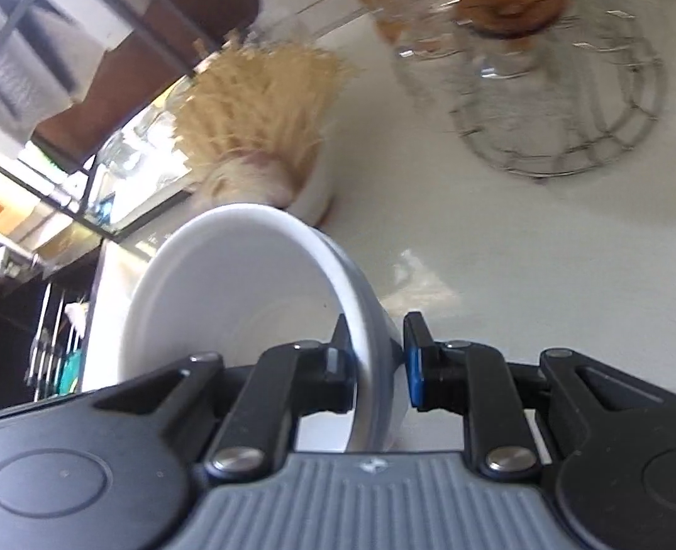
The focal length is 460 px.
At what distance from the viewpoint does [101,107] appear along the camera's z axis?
491mm

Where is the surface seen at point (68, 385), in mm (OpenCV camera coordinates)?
(-467, 206, 695)

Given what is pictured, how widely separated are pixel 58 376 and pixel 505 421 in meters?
0.861

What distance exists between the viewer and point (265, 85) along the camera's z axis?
342 millimetres

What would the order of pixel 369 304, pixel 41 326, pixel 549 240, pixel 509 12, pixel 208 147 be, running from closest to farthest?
pixel 369 304
pixel 509 12
pixel 549 240
pixel 208 147
pixel 41 326

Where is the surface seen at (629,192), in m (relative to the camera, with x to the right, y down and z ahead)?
(0.188, -0.048, 0.253)

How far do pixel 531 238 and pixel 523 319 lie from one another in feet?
0.181

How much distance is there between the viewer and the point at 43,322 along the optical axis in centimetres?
72.4

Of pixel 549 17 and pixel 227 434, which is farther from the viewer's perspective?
pixel 549 17

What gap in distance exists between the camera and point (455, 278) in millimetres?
307

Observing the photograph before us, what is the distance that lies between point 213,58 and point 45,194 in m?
0.319

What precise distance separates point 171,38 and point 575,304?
0.439 metres

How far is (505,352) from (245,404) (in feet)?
0.748

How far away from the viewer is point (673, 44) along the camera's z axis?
10.15 inches

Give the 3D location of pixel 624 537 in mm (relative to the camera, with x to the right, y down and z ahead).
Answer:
(31, 31, 39)

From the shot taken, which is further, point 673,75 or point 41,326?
point 41,326

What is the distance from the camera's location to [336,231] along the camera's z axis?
15.07 inches

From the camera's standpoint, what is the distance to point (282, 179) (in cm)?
31.6

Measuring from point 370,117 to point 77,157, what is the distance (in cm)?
42.4

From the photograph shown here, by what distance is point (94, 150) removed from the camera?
1.828 feet

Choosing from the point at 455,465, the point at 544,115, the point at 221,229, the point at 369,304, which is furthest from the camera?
the point at 544,115

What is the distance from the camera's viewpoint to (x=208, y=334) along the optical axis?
0.603 feet

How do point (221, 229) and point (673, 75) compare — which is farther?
point (673, 75)
